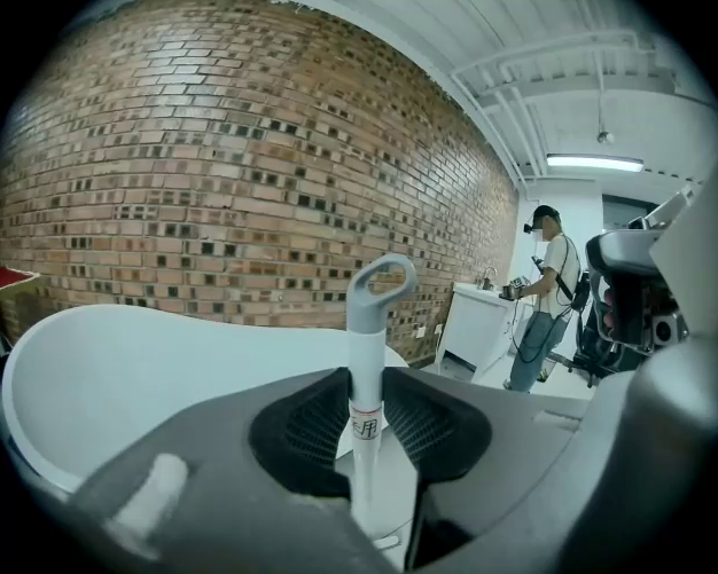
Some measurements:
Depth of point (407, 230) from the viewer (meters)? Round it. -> 0.96 meters.
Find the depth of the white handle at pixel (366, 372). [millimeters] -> 105 millimeters.
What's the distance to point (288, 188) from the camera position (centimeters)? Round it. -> 60 centimeters.
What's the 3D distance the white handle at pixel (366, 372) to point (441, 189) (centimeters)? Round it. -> 129 centimeters.
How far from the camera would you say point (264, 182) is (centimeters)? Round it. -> 55 centimeters.
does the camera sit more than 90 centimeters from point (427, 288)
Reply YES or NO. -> YES.
